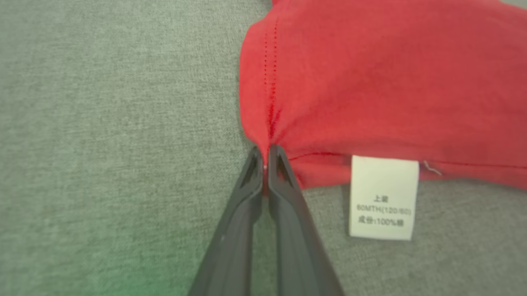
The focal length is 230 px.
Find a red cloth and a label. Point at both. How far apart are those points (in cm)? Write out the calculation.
Red cloth: pixel (402, 69), depth ≈ 10.7 cm
Label: pixel (383, 177), depth ≈ 9.3 cm
Gap in the image plane ≈ 5.3 cm
Depth gap = 10.7 - 9.3 = 1.4 cm
Total distance = √(gap in the image plane² + depth gap²) = √(5.3² + 1.4²) = 5.5 cm
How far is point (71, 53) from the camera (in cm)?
11.3
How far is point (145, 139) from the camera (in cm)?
9.9
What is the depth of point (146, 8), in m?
0.14
